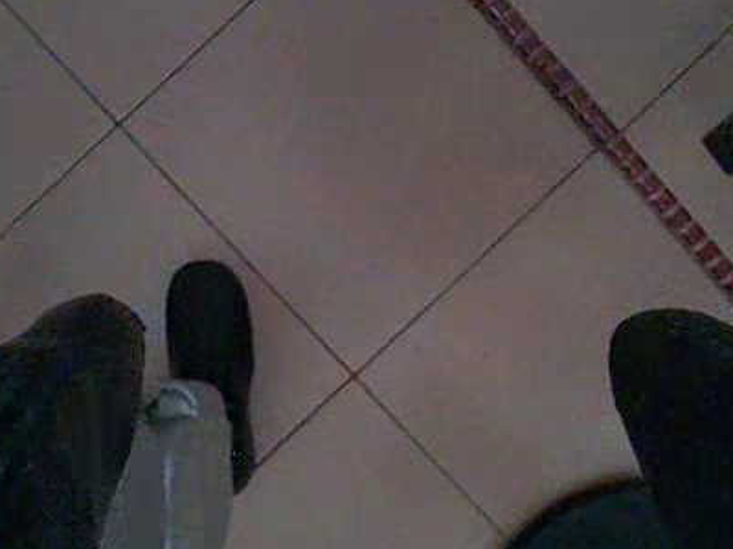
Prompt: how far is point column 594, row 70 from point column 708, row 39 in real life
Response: about 10.5cm

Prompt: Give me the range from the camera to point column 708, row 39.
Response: about 67.4cm

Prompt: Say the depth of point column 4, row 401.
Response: about 6.9cm

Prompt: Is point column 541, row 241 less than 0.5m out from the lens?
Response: no

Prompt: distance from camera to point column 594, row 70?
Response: about 66.0cm

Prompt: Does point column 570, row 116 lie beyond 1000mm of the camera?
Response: no

